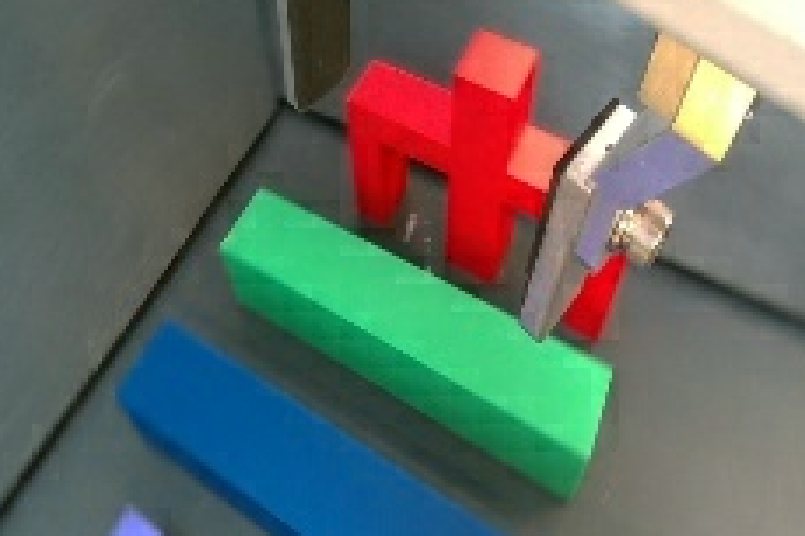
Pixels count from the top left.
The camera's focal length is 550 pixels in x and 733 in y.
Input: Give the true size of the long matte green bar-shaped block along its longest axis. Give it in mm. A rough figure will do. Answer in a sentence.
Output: Lengthwise, the long matte green bar-shaped block comes in at around 196 millimetres.
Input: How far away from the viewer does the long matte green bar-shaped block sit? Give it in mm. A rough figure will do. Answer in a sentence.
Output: Seen from the camera, the long matte green bar-shaped block lies at a depth of 255 millimetres.
